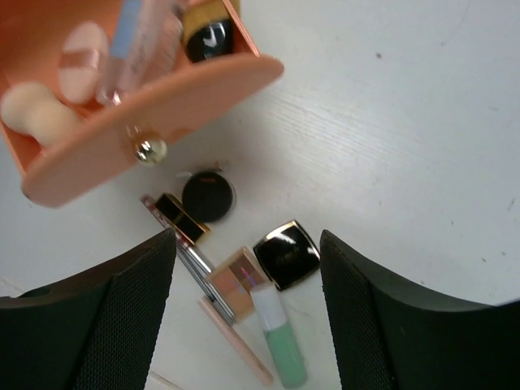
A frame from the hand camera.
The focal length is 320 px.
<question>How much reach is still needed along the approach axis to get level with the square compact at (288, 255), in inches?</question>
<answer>about 4 inches</answer>
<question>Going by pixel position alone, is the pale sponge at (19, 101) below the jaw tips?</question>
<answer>no</answer>
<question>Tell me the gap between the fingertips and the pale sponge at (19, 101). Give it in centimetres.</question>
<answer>about 20 centimetres</answer>
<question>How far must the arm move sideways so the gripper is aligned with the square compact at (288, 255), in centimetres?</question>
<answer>right: 4 centimetres</answer>
